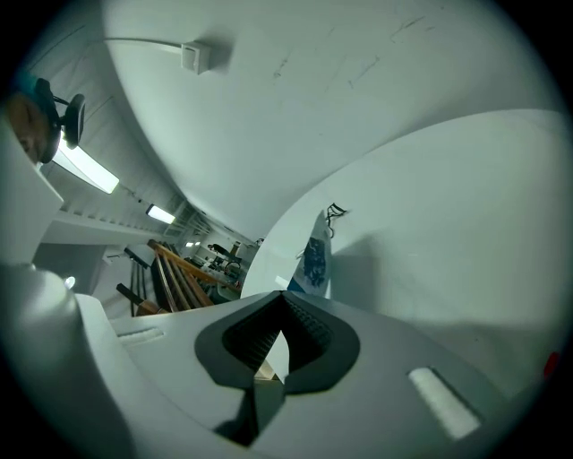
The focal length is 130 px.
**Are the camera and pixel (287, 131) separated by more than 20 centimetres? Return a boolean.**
True

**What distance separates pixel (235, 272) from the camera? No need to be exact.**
372 centimetres

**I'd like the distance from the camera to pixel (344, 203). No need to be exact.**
30 centimetres

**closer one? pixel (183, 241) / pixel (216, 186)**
Pixel (216, 186)

